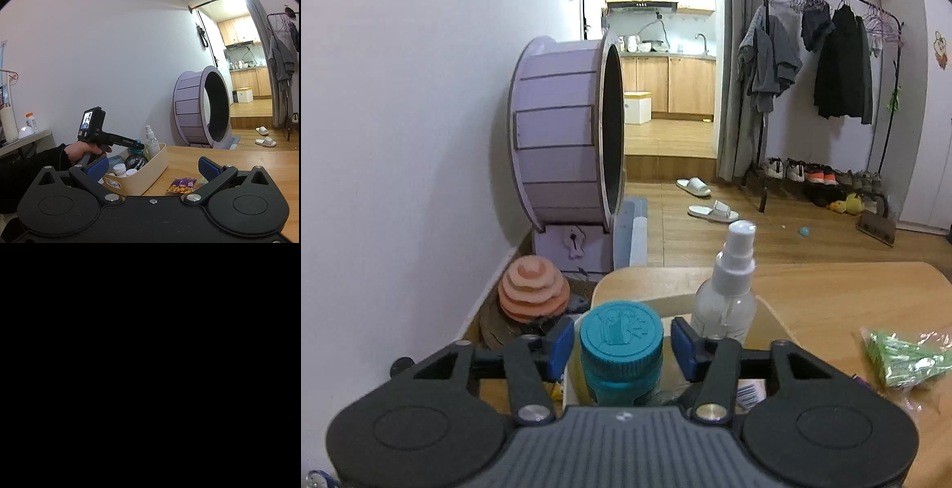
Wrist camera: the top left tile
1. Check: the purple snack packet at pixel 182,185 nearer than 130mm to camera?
Nope
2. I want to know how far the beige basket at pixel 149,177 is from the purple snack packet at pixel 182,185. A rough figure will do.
85mm
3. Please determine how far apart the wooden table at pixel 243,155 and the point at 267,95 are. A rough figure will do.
3172mm
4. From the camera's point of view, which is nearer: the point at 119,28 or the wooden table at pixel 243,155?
The wooden table at pixel 243,155
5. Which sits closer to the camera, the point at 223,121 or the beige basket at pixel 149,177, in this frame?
The beige basket at pixel 149,177
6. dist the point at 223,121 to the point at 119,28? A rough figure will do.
1493mm
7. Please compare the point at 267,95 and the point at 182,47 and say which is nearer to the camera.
The point at 182,47
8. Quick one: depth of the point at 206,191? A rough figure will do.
61mm
